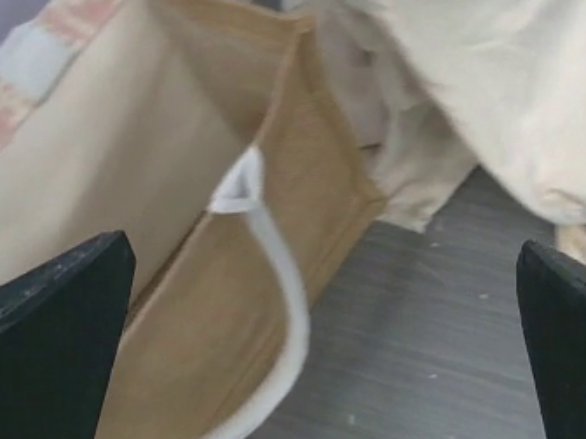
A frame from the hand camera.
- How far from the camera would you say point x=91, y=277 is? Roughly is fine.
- 129 millimetres
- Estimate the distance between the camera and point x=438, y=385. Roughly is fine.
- 517 millimetres
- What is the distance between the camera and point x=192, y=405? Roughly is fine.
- 489 millimetres
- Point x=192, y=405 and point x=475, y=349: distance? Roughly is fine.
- 212 millimetres
